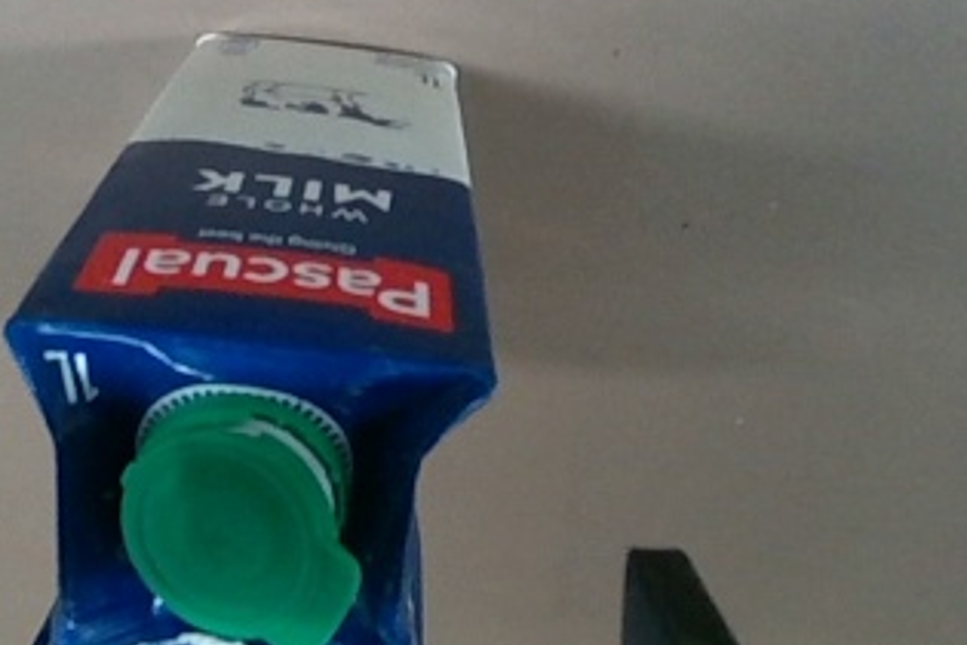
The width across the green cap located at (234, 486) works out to 3 centimeters.
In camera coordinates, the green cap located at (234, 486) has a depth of 15 centimeters.
